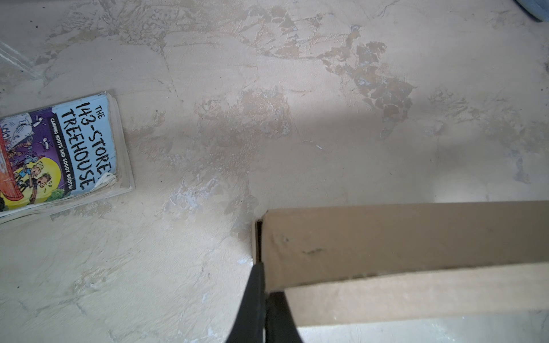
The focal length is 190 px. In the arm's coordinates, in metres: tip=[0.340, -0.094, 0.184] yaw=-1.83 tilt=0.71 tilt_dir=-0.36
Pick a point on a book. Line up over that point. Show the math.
Book: at (65, 167)
Spot straight below the gripper: (250, 238)
Offset right in the picture ≈ -0.221 m
Offset up in the picture ≈ 0.082 m
Picture right, in the arm's axes = (cos(yaw), sin(yaw)) = (cos(-1.83), sin(-1.83)) = (-0.256, -0.967)
Picture up, in the arm's axes = (-sin(yaw), cos(yaw)) = (0.967, -0.256)
Move = offset right · picture right + offset up · picture up = -0.221 · (-0.256, -0.967) + 0.082 · (0.967, -0.256) = (0.136, 0.193) m
Goal = tip + move = (0.340, -0.094) + (0.136, 0.193) = (0.476, 0.099) m
Length of the move = √(0.136² + 0.193²) = 0.236 m
Already lined up (within 0.02 m)? 0.236 ≥ 0.02, so no
